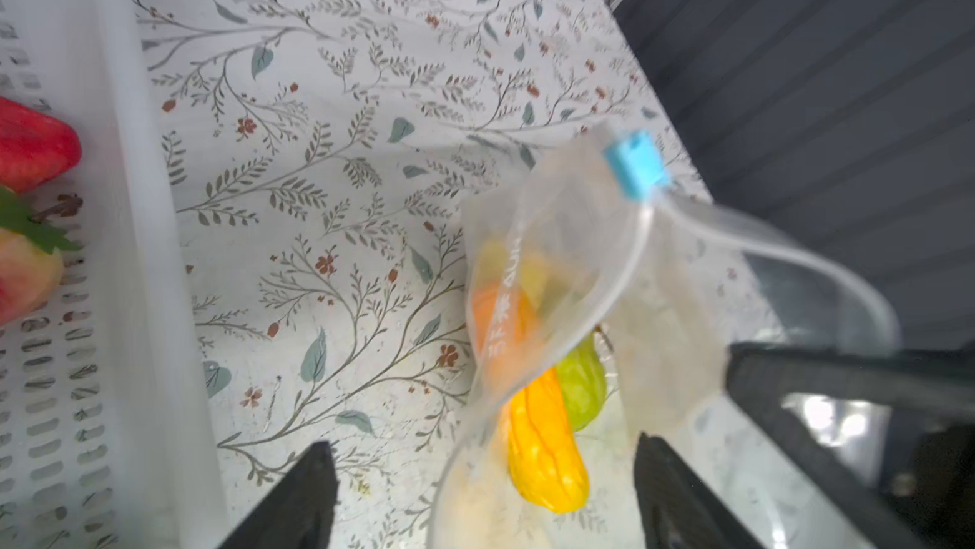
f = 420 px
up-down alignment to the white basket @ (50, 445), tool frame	down: 9.2 centimeters
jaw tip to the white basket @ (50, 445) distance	24.0 centimeters
